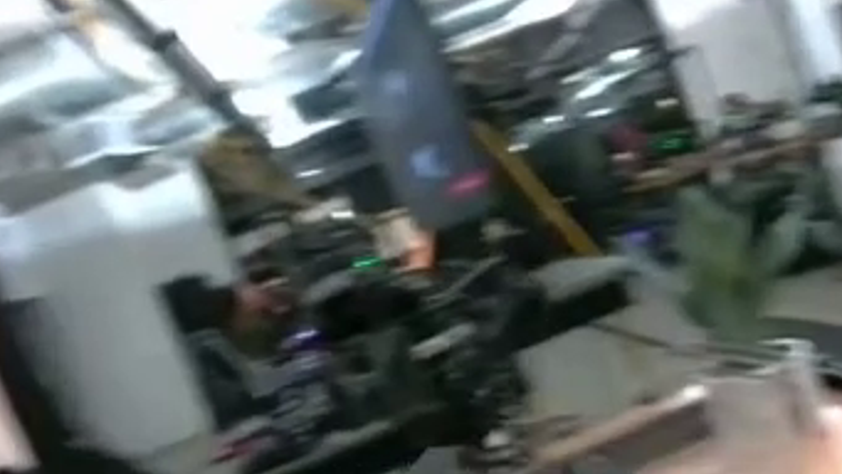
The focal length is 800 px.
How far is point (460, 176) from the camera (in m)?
1.23
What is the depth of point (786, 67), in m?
4.89
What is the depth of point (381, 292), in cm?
70.8
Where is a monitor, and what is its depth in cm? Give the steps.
Location: (435, 161)
Edges: (370, 9), (463, 225)
Span in the image = √((463 − 370)² + (225 − 9)²) = 235 px
Physical span ≈ 37.9 cm
Depth = focal length × physical span / span in the image = 800 × 37.9 / 235 = 129.0 cm
